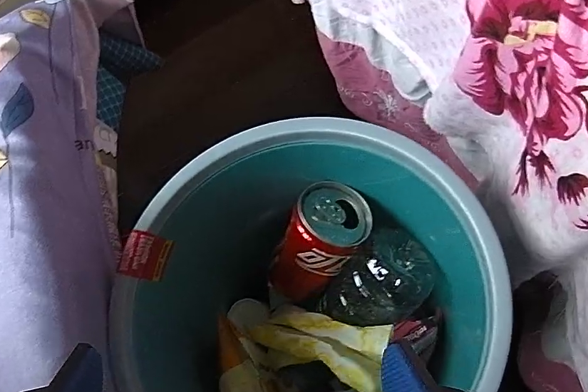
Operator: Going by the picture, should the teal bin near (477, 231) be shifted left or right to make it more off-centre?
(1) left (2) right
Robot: 2
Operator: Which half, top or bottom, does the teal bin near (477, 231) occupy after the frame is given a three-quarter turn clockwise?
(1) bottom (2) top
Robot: 2
